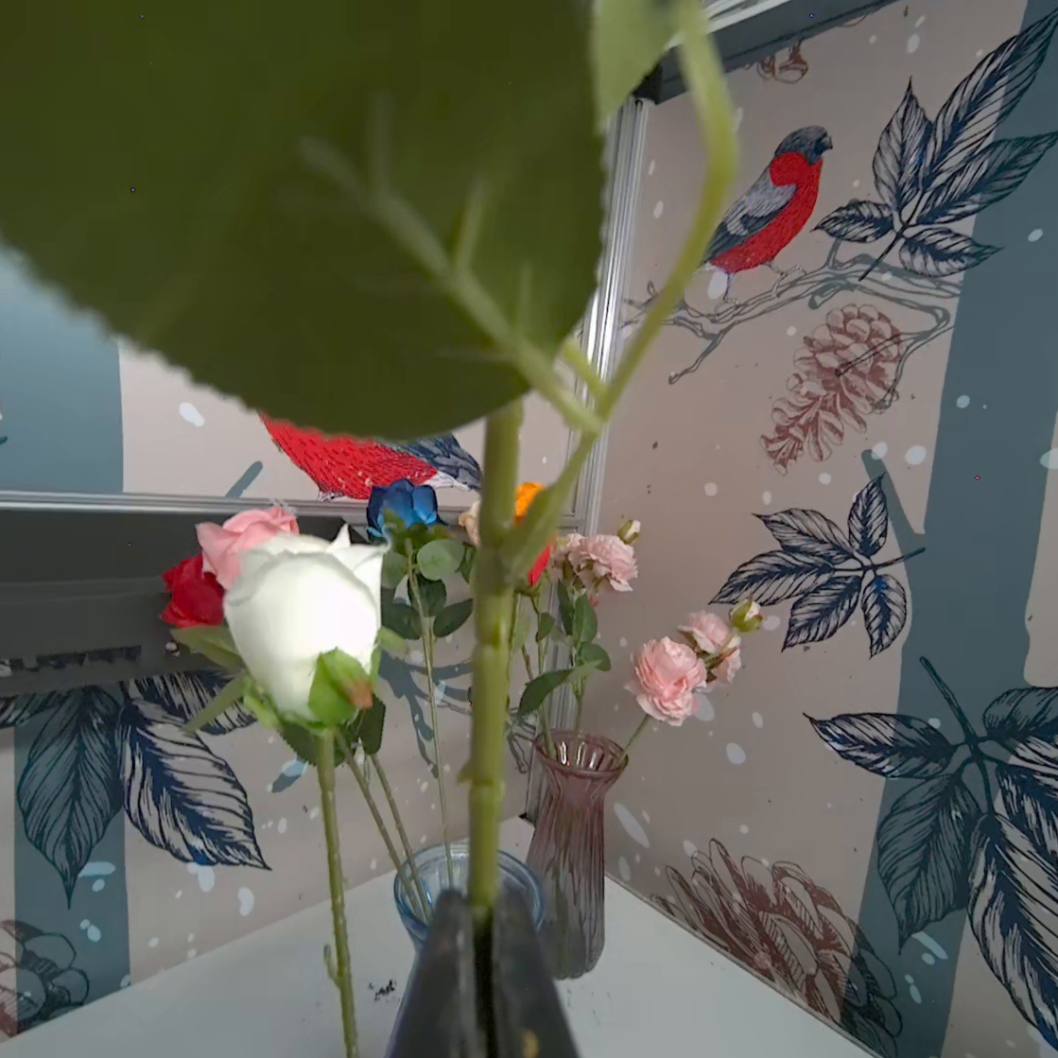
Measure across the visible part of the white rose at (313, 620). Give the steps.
True size ≈ 4.9 cm
Edge pixels: (225, 614), (379, 625)
Apparent size = sqrt((379 - 225)^2 + (625 - 614)^2) = 154 px
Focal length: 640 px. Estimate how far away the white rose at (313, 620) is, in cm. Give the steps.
Depth = focal length * true size / apparent size = 640 * 4.9 / 154 = 20.4 cm
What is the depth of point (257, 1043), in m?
0.551
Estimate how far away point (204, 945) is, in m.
0.654
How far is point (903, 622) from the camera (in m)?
0.625
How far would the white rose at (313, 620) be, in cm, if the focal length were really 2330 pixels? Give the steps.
Depth = focal length * true size / apparent size = 2330 * 4.9 / 154 = 74.1 cm
